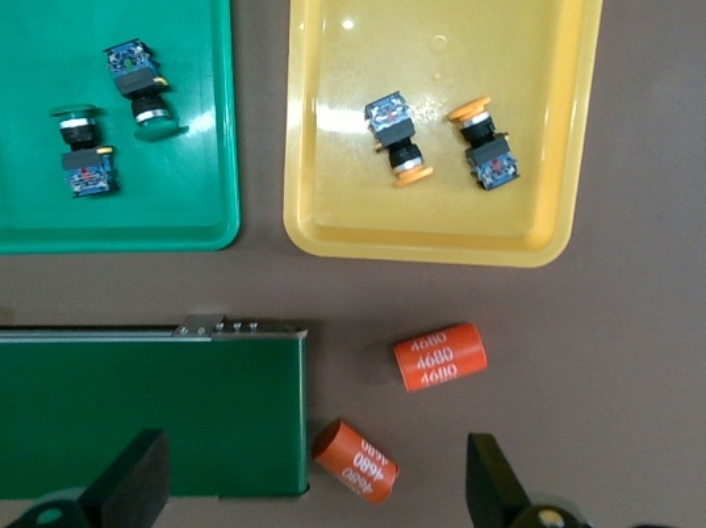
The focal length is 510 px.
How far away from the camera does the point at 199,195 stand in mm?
480

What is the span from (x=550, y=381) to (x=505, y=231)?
166mm

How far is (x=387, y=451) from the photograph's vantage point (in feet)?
1.764

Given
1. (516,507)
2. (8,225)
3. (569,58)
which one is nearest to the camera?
(516,507)

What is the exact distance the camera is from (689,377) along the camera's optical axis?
0.528 metres

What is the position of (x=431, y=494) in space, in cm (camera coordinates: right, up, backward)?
(8.5, -24.9, -54.9)

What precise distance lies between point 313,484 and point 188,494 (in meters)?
0.137

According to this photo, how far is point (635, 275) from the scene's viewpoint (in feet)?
1.657

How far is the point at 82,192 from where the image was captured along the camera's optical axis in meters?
0.451

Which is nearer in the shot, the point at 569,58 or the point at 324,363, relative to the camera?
the point at 569,58

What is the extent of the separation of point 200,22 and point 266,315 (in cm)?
27.7

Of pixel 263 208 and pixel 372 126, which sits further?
pixel 263 208

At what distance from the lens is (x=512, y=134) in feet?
1.560

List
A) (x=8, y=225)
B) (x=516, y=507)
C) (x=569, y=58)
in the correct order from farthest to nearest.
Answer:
(x=8, y=225)
(x=569, y=58)
(x=516, y=507)

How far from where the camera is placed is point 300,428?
458 mm

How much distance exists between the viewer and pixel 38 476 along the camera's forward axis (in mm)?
452

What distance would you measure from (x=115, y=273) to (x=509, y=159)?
387 millimetres

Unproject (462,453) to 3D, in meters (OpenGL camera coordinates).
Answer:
(0.116, -0.202, -0.540)

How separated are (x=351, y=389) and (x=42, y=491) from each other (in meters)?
0.295

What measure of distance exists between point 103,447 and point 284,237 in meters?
0.248

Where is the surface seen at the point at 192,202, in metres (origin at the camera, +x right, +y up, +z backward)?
(-0.152, 0.058, -0.481)

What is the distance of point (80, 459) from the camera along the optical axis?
0.450 meters

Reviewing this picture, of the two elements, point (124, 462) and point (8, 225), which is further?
point (8, 225)
